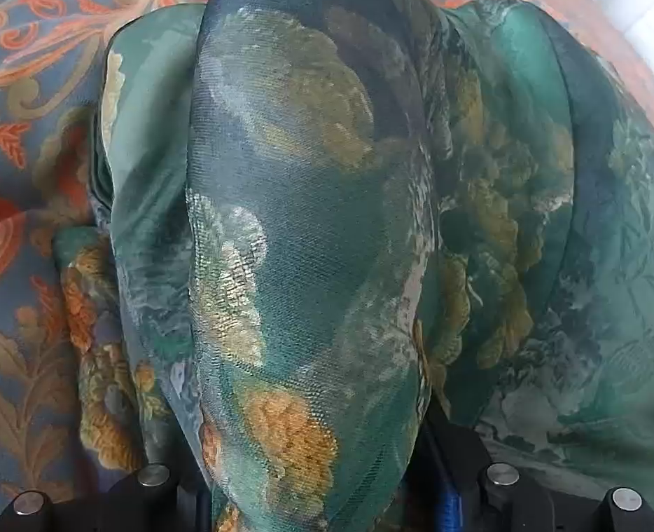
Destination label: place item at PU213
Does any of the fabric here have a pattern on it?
Yes, some of the fabric is patterned.
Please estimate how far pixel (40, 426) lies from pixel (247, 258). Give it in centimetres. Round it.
8 cm.
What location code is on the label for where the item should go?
PU213
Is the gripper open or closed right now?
I can't tell for sure, because only some black parts with round metal fasteners show along the bottom edge.
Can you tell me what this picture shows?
A close-up of shiny green fabric with gold and orange floral patches, bunched up over a blue and orange patterned cloth, with black gripper parts along the bottom edge.
